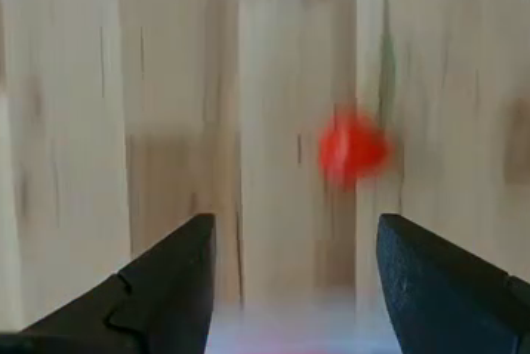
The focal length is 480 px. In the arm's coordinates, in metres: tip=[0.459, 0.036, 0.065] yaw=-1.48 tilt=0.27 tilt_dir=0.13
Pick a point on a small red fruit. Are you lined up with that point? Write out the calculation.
Small red fruit: pixel (353, 144)
Going straight down, the gripper lands at: (293, 192)
Offset right in the image: about 0.022 m
Offset up in the image: about 0.018 m
Image right, in the arm's axes = (cos(yaw), sin(yaw)) = (cos(-1.48), sin(-1.48)) = (0.091, -0.996)
Image up, in the arm's axes = (-sin(yaw), cos(yaw)) = (0.996, 0.091)
Move = offset right * image right + offset up * image up = 0.022 * (0.091, -0.996) + 0.018 * (0.996, 0.091) = (0.020, -0.020) m
New position = tip + move = (0.459, 0.036) + (0.020, -0.020) = (0.479, 0.016) m
Distance to move = sqrt(0.020^2 + (-0.020)^2) = 0.028 m
Lined up (within 0.02 m)? 0.028 >= 0.02, so no
